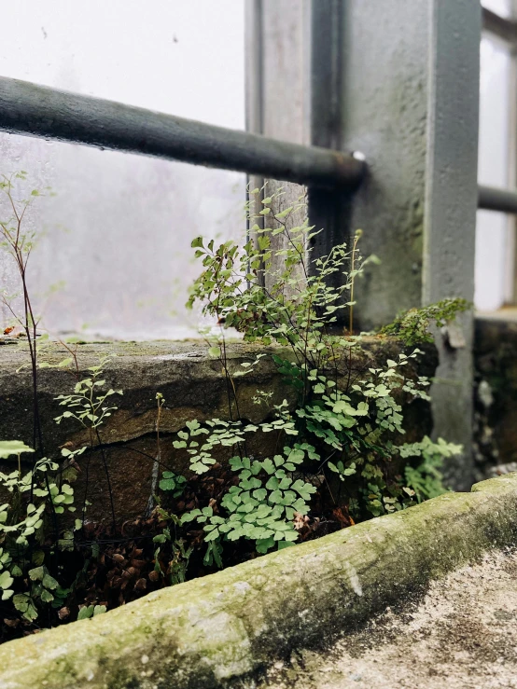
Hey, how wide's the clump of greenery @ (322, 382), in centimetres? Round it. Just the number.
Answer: 29
